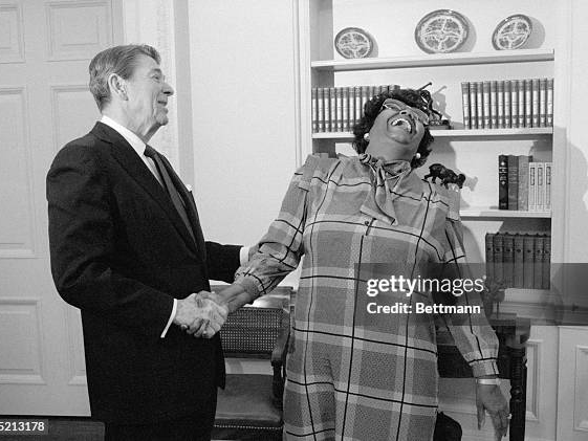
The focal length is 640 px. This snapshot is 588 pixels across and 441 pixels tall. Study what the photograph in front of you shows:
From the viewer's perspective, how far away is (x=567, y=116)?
109 inches

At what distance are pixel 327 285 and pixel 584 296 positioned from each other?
802mm

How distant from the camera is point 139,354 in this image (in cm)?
157

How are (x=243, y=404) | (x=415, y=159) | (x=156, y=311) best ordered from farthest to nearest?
(x=243, y=404) > (x=415, y=159) > (x=156, y=311)

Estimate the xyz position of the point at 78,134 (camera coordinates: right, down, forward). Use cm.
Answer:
(-108, -43, 320)

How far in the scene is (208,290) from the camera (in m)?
1.77

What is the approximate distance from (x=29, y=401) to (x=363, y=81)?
2386 millimetres

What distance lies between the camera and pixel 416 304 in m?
1.62

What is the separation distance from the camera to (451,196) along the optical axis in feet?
5.58

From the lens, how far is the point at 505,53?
2865 millimetres

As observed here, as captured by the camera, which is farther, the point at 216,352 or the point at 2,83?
the point at 2,83

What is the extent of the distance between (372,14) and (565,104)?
3.46 feet

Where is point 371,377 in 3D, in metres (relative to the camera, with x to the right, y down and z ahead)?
(0.20, 0.40, 1.61)

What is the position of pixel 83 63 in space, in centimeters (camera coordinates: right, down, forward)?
(-104, -78, 317)

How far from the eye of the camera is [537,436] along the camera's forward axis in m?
2.91

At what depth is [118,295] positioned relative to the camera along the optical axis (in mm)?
1467

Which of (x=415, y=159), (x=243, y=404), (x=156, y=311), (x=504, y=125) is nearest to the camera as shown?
(x=156, y=311)

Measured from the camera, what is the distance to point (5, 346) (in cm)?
329

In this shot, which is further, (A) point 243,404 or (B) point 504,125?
(B) point 504,125

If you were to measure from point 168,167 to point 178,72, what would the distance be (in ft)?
4.51

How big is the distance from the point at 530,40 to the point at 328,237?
6.45ft

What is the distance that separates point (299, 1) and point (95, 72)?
163 cm

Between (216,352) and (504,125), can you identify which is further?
(504,125)
